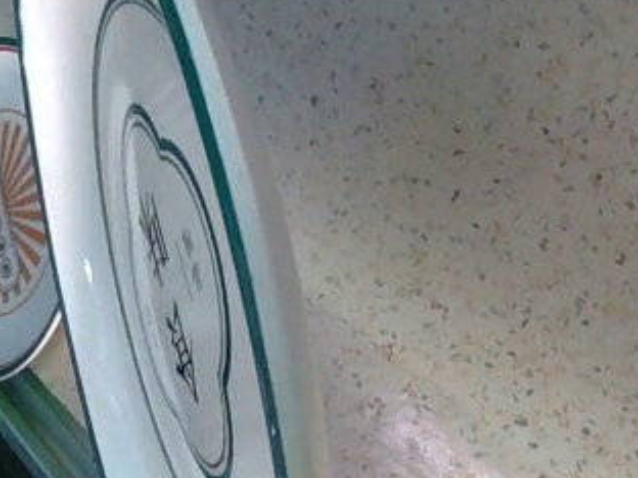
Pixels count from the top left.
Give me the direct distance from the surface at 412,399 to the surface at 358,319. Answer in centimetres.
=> 3.5 centimetres
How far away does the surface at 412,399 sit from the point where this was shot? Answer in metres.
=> 0.274 metres
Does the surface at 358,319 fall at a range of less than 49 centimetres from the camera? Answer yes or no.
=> yes
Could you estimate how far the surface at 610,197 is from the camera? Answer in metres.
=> 0.239 metres
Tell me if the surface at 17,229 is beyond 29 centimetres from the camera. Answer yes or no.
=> yes
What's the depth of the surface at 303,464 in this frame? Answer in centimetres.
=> 7.4 centimetres
